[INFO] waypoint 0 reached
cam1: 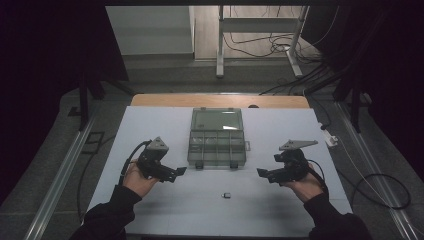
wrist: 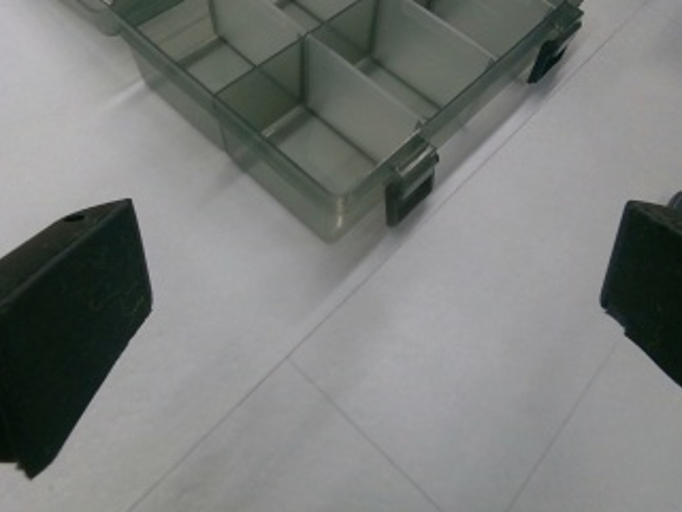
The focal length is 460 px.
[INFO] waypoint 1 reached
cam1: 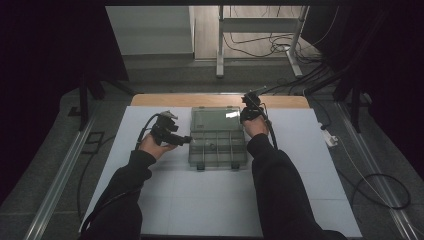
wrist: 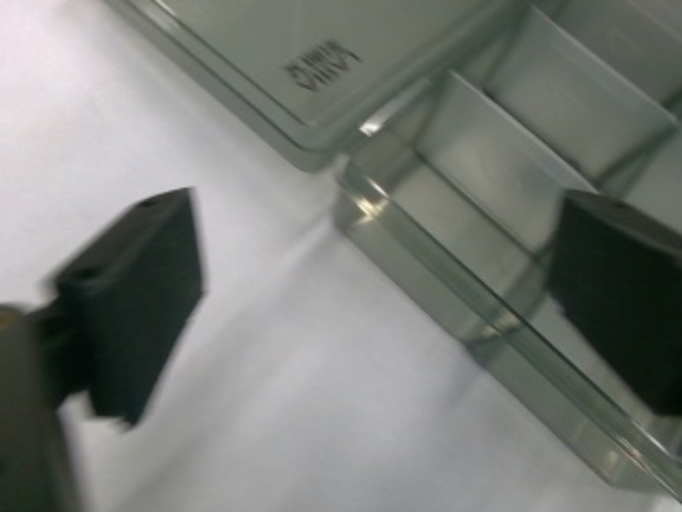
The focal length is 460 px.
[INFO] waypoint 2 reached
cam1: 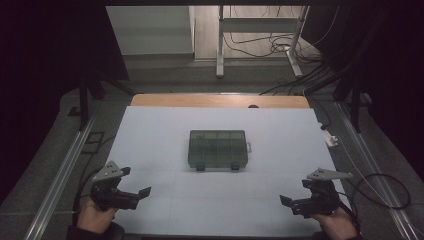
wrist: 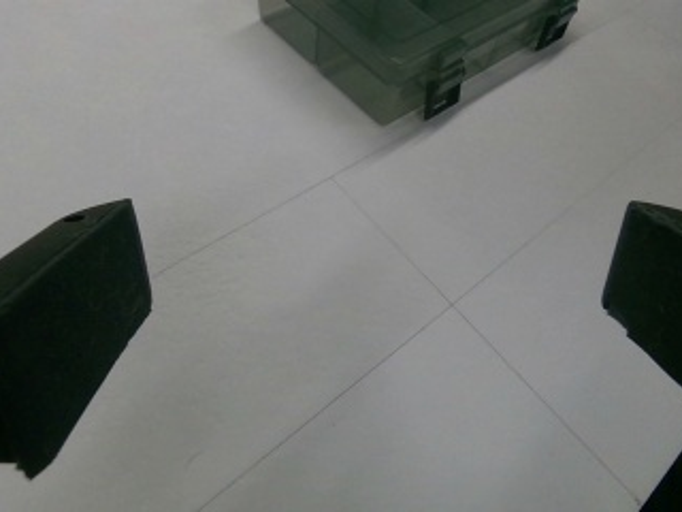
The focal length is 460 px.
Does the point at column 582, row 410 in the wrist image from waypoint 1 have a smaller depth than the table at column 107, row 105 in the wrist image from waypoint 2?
Yes

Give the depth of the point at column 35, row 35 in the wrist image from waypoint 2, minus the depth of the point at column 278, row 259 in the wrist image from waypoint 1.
12.8 cm

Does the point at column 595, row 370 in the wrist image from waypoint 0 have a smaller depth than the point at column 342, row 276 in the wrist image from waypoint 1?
No

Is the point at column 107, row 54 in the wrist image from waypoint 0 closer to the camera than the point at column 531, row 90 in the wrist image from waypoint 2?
Yes

